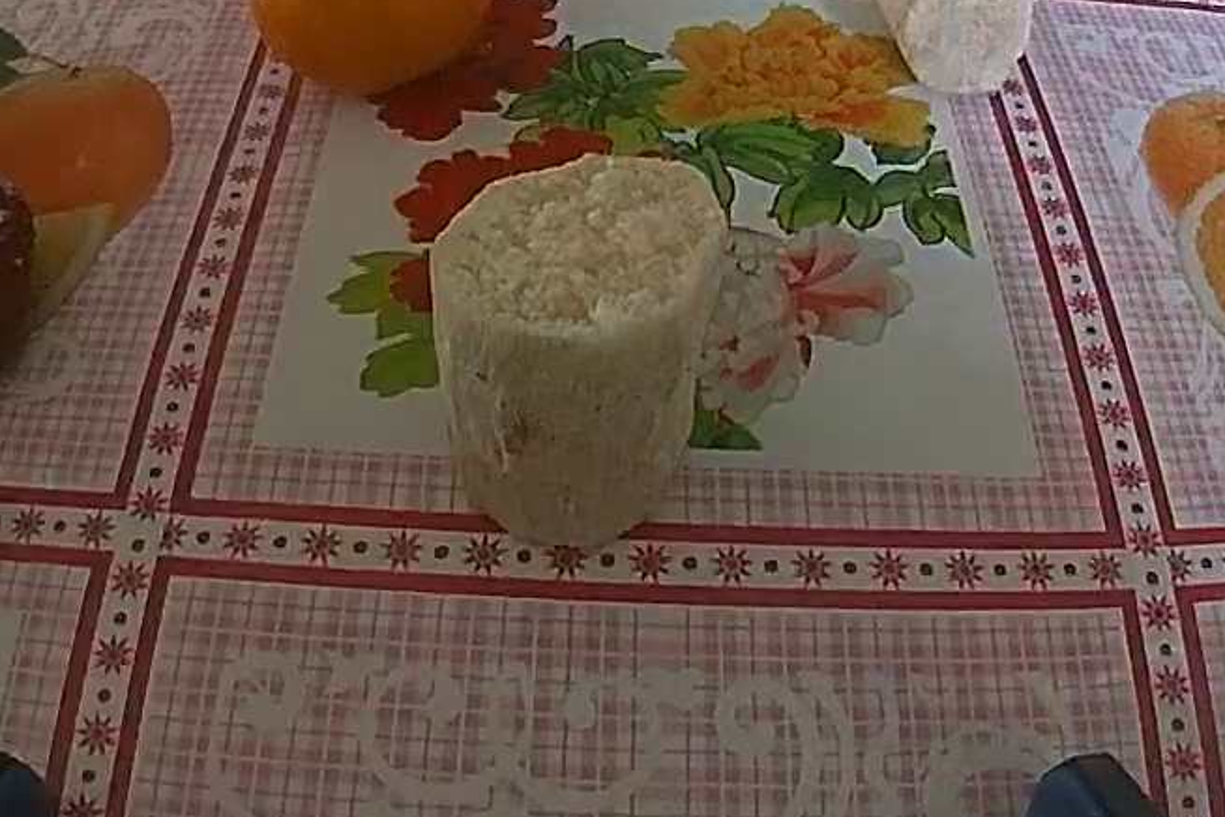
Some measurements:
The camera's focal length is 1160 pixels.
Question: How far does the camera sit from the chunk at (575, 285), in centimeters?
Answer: 10.5 cm

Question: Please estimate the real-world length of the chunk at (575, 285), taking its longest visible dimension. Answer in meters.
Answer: 0.041 m

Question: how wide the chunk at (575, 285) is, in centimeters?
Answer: 2.5 cm

